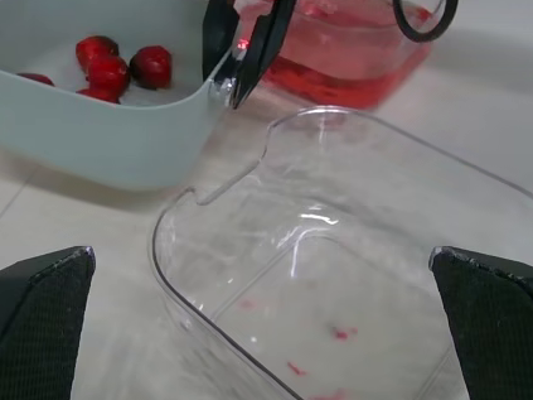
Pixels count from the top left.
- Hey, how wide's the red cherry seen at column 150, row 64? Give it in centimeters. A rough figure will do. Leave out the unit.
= 3
